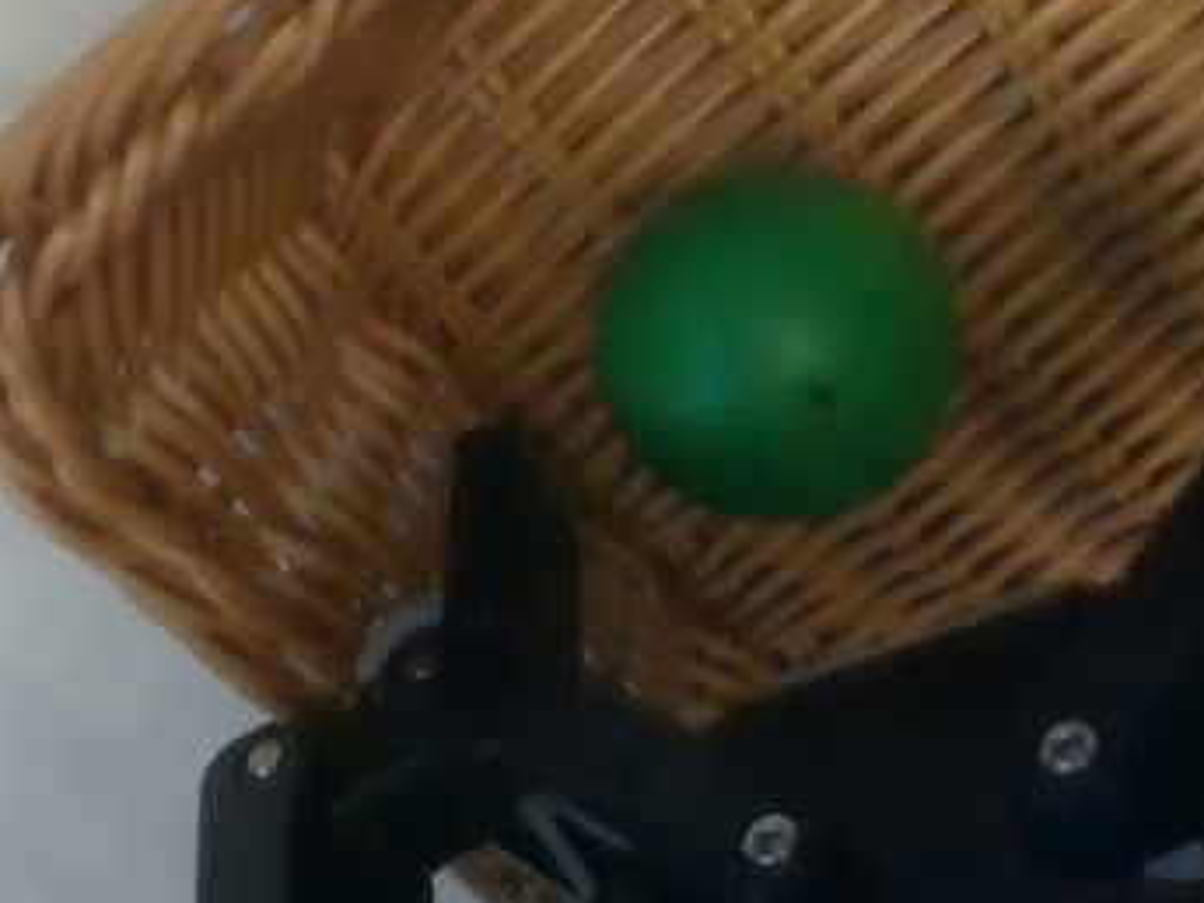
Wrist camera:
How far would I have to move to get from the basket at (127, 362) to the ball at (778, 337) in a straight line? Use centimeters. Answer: Roughly 7.6 centimeters.
